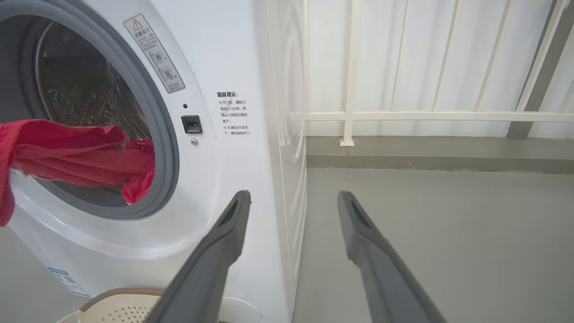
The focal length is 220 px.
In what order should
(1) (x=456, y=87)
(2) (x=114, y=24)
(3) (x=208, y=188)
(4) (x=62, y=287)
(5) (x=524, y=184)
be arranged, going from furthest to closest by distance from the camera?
(1) (x=456, y=87) > (5) (x=524, y=184) > (4) (x=62, y=287) > (3) (x=208, y=188) > (2) (x=114, y=24)

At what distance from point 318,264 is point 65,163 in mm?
601

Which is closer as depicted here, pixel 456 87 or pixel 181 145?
pixel 181 145

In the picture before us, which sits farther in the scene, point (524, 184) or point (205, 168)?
point (524, 184)

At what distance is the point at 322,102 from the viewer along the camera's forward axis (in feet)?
3.95

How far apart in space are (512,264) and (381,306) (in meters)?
0.83

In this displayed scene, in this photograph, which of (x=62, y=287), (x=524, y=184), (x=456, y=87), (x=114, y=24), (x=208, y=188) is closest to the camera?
(x=114, y=24)

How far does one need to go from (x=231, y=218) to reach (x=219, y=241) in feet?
0.04

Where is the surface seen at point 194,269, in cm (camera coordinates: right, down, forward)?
(-2.8, 2.8, 6.7)

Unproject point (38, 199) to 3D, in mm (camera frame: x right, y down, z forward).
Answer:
(-478, 41, 404)

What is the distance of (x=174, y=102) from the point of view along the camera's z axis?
0.26 metres

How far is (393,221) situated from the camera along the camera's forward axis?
774 mm

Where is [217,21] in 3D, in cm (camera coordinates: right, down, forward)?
(-6.1, -14.2, 19.5)

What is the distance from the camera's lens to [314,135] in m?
1.34

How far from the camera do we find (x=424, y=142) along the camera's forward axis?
1168 mm

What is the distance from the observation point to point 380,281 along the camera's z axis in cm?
6.7

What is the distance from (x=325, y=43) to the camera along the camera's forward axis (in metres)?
1.07

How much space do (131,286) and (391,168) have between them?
110.7 centimetres

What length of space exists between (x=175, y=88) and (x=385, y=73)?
1.13 meters

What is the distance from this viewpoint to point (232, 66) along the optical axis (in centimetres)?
21.3

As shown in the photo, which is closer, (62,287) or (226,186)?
(226,186)

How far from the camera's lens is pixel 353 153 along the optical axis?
113.2cm

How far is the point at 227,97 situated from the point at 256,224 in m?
0.17
